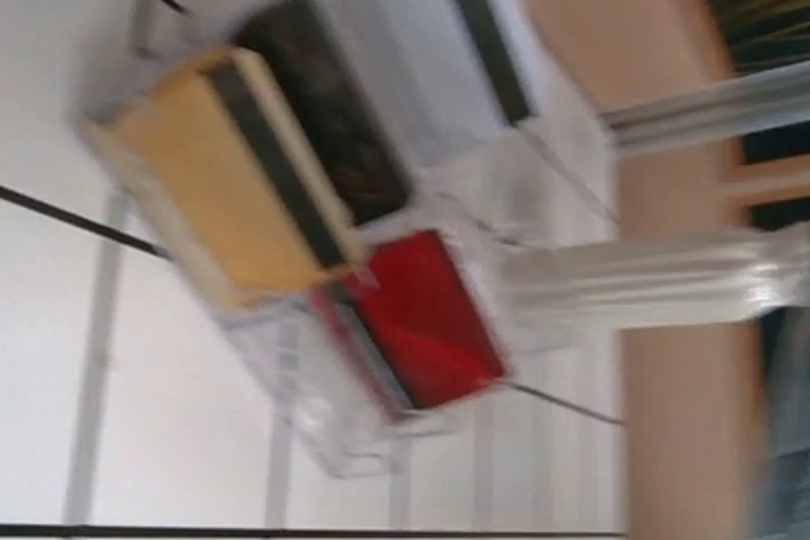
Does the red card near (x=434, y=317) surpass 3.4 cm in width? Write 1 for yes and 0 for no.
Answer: 1
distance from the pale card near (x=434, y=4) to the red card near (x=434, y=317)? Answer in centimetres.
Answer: Around 12.0 cm, point to point.
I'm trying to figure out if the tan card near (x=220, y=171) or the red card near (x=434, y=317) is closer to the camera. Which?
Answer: The tan card, I think.
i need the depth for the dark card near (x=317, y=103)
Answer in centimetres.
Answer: I'd say 25.9 cm.
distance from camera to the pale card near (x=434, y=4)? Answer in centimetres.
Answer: Estimated at 26.9 cm.
